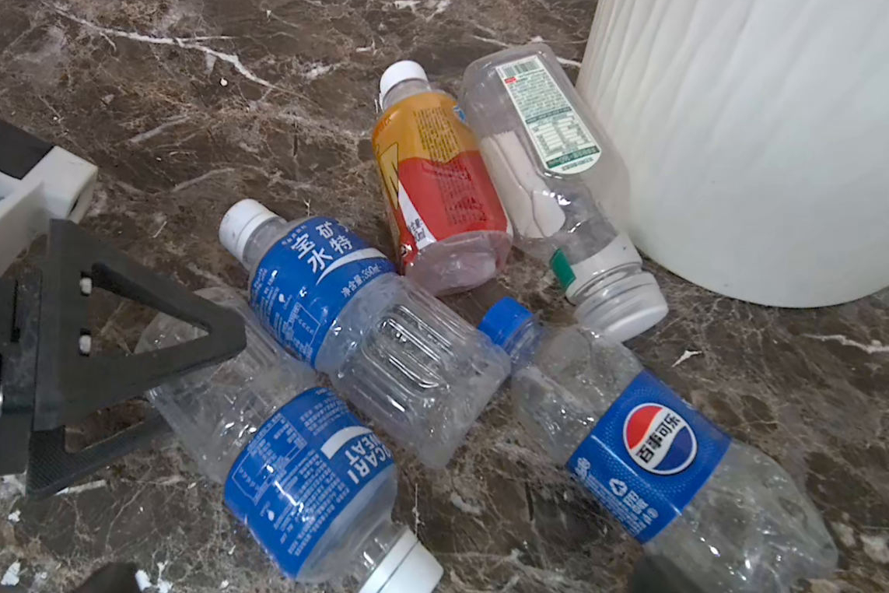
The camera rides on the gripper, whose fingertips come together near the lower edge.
Does the ray from the fingers go within 5 centimeters of the white cap seen at (397, 587)? Reply YES or NO.
NO.
Homework: in the wrist camera image, how far above or below the gripper axis is the white-green label seen at (568, 149) (centimeters)? Use signs: + is down.
-2.7
Along the direction of approach, how far does the blue label seen at (309, 461) lie ahead of the tips (centimeters)?
8.9
